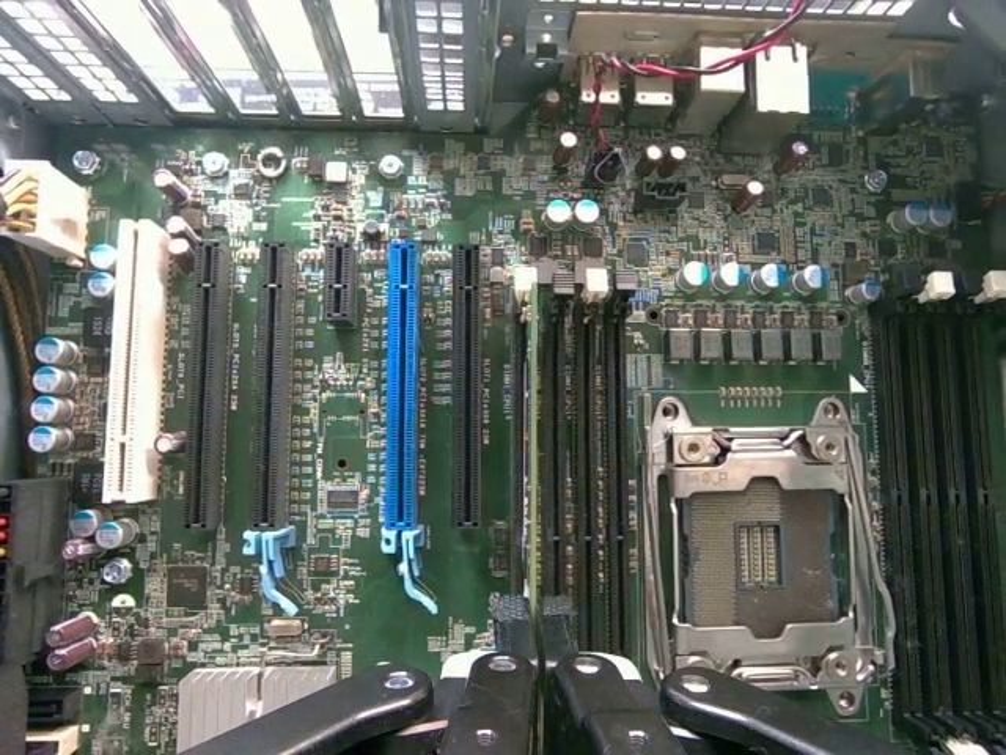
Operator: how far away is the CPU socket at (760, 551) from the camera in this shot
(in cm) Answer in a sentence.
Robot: The range from the camera to the CPU socket at (760, 551) is 20.2 centimetres.
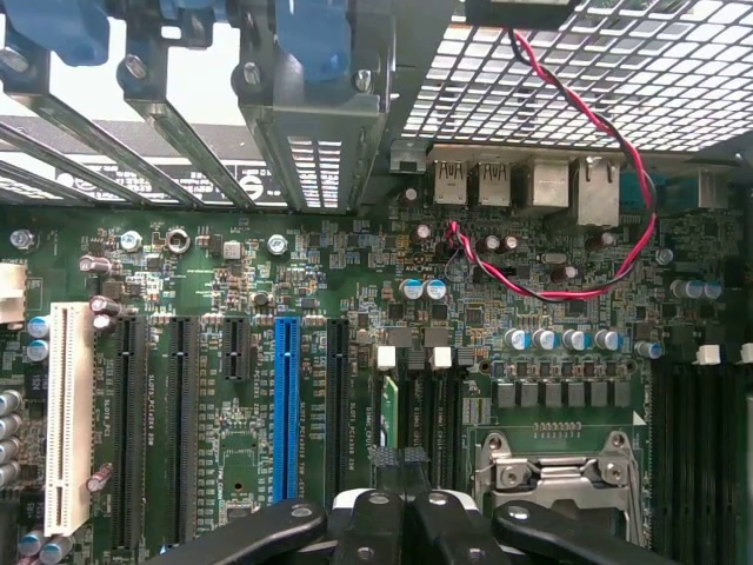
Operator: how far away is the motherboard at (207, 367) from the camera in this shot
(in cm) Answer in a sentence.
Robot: The range from the camera to the motherboard at (207, 367) is 19.0 centimetres.
